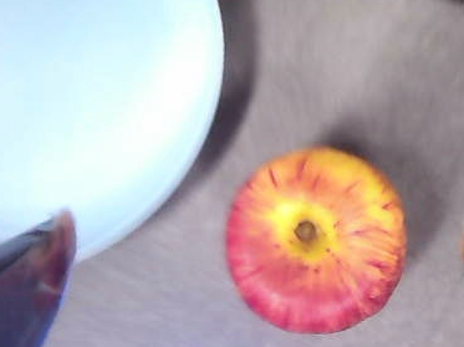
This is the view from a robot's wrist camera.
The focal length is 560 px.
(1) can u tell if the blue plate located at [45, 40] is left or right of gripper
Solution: left
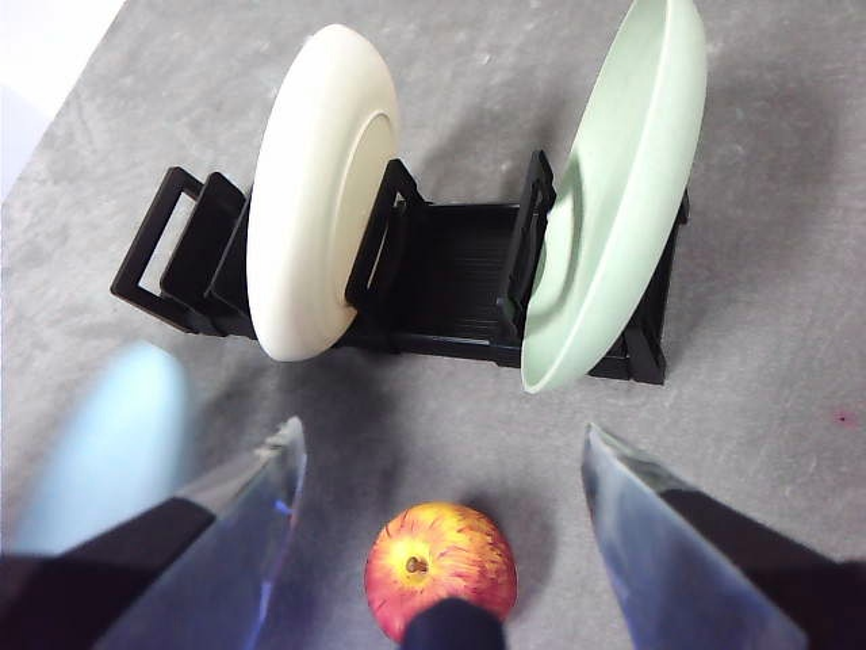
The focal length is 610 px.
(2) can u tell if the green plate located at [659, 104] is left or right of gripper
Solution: right
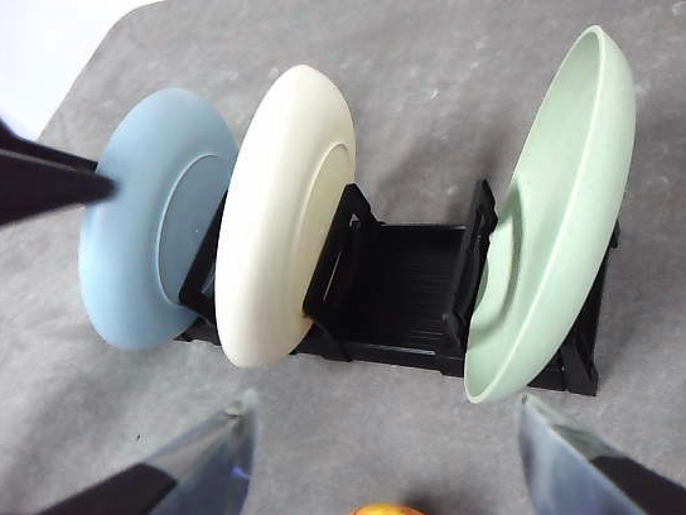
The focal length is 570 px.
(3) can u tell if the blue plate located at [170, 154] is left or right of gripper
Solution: left
